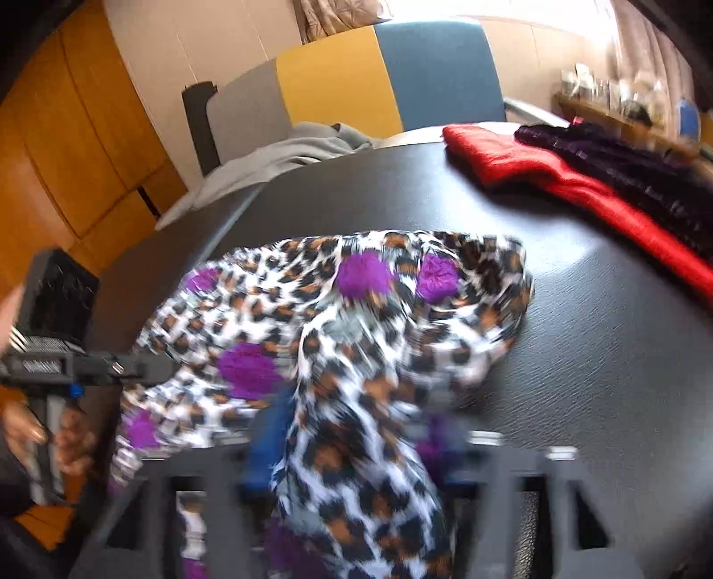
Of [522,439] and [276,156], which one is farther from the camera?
[276,156]

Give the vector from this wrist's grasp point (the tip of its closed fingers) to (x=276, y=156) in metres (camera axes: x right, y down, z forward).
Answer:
(-0.243, -0.522, 0.617)

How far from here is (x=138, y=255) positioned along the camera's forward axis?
493 millimetres

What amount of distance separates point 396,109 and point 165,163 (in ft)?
4.170

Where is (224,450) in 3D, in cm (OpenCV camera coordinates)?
(-4.0, 4.4, 7.1)

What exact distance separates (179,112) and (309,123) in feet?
3.060

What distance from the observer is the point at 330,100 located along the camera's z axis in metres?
0.771

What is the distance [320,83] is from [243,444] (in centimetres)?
108.3

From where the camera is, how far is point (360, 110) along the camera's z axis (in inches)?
30.64

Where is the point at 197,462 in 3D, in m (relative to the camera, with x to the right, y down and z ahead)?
(-0.047, 0.046, 0.065)

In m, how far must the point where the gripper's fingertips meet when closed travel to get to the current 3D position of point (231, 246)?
0.285

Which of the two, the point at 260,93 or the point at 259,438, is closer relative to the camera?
the point at 259,438

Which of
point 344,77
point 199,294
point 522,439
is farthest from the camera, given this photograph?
point 344,77

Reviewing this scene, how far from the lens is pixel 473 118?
0.715 metres

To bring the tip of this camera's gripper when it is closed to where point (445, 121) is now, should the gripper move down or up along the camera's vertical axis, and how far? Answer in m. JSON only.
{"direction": "up", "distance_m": 0.691}

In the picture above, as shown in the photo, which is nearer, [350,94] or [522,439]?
[522,439]

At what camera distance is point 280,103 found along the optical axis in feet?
2.650

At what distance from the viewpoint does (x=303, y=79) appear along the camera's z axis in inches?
28.56

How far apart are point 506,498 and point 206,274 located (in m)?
0.249

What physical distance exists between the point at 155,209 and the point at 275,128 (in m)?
0.799

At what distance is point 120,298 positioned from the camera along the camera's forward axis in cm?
37.6

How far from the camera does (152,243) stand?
1.678 ft

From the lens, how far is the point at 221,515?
4.6 cm

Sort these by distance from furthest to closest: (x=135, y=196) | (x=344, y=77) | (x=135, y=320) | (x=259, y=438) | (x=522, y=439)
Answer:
(x=135, y=196) > (x=344, y=77) > (x=135, y=320) > (x=522, y=439) > (x=259, y=438)

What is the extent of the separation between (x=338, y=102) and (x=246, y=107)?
0.396 m

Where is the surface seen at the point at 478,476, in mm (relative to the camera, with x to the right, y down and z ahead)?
(34, 45, 59)

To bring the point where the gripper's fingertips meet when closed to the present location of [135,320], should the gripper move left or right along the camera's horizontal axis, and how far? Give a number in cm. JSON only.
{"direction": "left", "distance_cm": 30.1}
